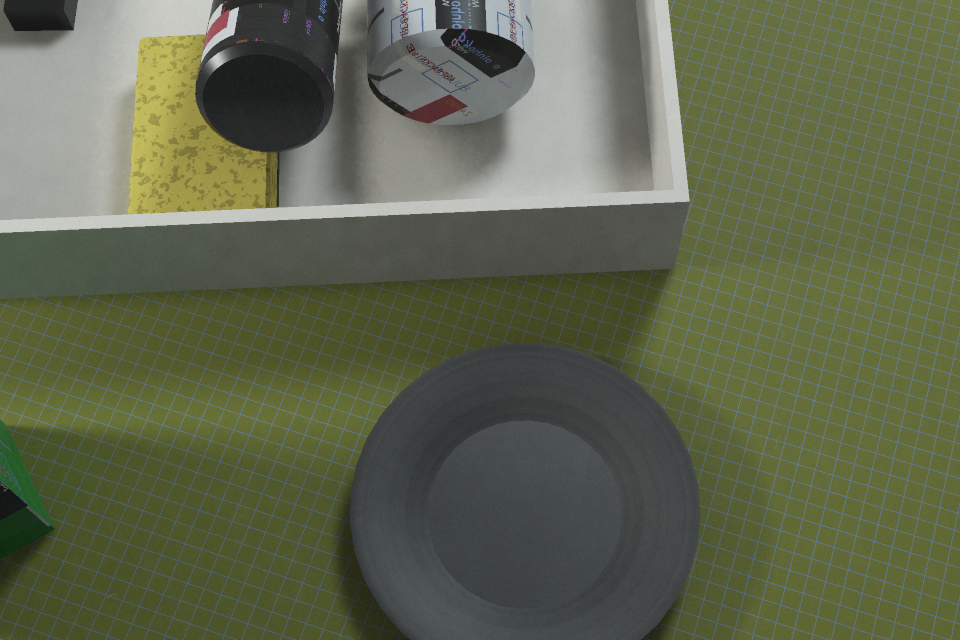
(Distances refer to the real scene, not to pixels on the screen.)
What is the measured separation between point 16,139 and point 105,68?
6.4 centimetres

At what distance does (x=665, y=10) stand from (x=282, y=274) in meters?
0.240

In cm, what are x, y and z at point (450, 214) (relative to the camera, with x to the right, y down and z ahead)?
(-1.4, -5.1, 69.1)

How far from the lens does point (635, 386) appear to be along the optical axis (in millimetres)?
712

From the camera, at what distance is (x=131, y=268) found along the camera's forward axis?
73.2 centimetres

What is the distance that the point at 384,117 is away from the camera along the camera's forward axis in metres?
0.795

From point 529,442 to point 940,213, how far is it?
0.840 ft

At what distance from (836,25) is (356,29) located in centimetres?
27.4

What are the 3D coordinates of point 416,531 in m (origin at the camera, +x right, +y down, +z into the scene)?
(-0.031, 0.103, 0.697)

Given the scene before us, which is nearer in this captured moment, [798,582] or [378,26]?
[798,582]

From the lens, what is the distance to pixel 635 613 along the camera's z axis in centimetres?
67.0

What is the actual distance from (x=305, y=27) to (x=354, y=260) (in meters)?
0.121

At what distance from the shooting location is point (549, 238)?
71.9 centimetres

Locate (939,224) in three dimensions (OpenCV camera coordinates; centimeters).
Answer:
(24.5, -5.1, 76.3)

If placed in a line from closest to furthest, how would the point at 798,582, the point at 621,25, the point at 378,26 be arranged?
the point at 798,582 → the point at 378,26 → the point at 621,25

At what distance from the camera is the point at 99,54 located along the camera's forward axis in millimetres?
816

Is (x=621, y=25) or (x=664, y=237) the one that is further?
(x=621, y=25)

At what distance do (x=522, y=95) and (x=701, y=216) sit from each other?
0.380 ft

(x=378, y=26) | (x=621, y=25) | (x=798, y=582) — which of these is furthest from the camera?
(x=621, y=25)

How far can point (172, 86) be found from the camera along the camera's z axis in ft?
2.525

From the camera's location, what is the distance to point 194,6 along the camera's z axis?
0.828 m

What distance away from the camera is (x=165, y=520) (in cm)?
70.9
